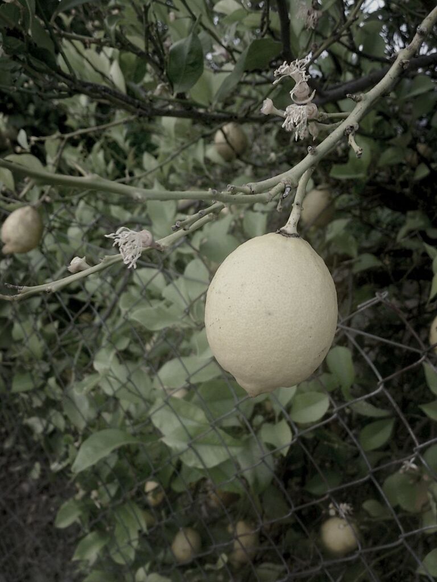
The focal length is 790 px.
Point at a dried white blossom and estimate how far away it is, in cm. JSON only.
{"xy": [131, 244], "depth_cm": 39.8}
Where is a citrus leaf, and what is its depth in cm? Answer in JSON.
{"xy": [100, 447], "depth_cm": 74.7}
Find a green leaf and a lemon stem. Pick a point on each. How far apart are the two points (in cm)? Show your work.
Green leaf: at (192, 434), depth ≈ 71.0 cm
Lemon stem: at (297, 204), depth ≈ 40.9 cm
Offset across the image ≈ 18.5 cm
Depth offset = 71.0 − 40.9 = 30.1 cm
Distance = √(offset across the image² + depth offset²) = √(18.5² + 30.1²) = 35.3 cm
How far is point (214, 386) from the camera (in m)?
0.703
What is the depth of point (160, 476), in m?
0.828
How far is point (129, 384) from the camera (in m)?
0.848
